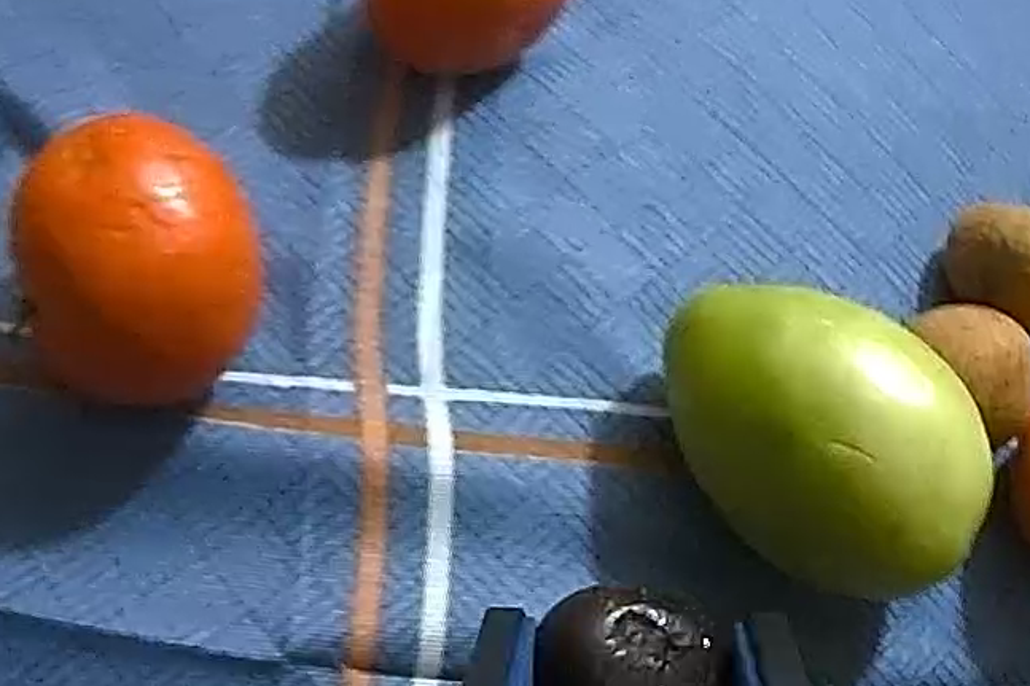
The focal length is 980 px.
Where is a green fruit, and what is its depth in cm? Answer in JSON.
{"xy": [830, 435], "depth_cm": 12.6}
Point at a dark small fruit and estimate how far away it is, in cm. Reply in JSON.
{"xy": [626, 664], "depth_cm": 11.5}
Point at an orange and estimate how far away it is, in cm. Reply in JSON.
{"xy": [131, 226], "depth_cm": 10.9}
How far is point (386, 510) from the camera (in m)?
0.139
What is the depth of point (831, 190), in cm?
17.7
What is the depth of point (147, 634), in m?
0.123
